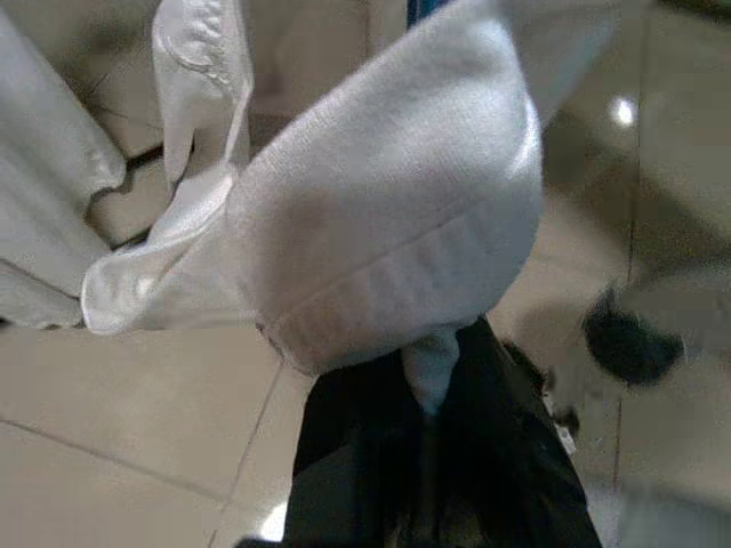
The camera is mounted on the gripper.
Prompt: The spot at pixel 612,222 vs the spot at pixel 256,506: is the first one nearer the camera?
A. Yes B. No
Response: B. No

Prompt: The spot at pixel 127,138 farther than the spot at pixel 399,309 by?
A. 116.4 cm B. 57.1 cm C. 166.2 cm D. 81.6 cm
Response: D. 81.6 cm

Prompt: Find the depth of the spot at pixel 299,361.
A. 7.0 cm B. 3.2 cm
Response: A. 7.0 cm

